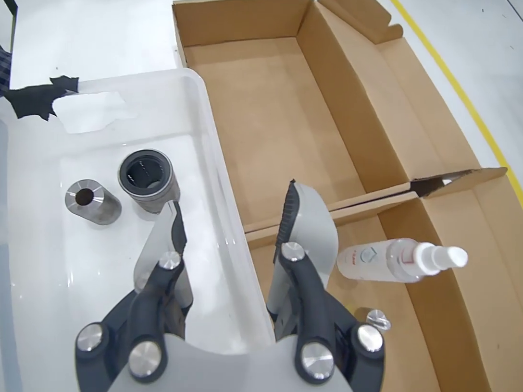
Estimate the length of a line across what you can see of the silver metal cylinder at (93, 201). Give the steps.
Real span: about 3.8 cm
Opposite edges: (86, 219), (101, 184)
Span in the image = sqrt((101 - 86)^2 + (219 - 184)^2) = 38 px
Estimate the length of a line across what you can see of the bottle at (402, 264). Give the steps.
Real span: about 3.9 cm
Opposite edges: (402, 238), (402, 282)
Span in the image = 282 - 238 = 44 px
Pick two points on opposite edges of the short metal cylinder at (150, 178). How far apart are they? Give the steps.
Real span: about 4.8 cm
Opposite edges: (128, 194), (172, 165)
Span in the image = sqrt((172 - 128)^2 + (194 - 165)^2) = 53 px
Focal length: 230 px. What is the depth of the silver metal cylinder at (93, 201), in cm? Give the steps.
Depth = focal length * real span / span in the image = 230 * 3.8 / 38 = 23.0 cm
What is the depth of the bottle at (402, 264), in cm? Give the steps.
Depth = focal length * real span / span in the image = 230 * 3.9 / 44 = 20.4 cm
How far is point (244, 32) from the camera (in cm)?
36.0
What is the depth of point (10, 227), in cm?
25.7
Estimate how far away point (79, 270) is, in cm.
25.5
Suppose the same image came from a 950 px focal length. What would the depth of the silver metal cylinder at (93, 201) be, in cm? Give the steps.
Depth = focal length * real span / span in the image = 950 * 3.8 / 38 = 95.0 cm
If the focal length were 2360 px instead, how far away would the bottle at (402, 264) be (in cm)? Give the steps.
Depth = focal length * real span / span in the image = 2360 * 3.9 / 44 = 209.2 cm
